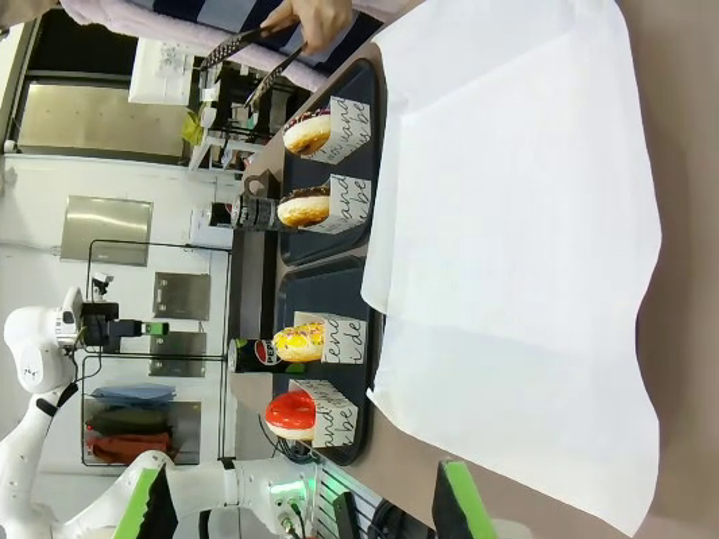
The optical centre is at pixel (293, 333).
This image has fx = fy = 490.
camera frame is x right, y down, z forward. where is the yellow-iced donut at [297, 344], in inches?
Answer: (0.2, 0.5, 22.1)
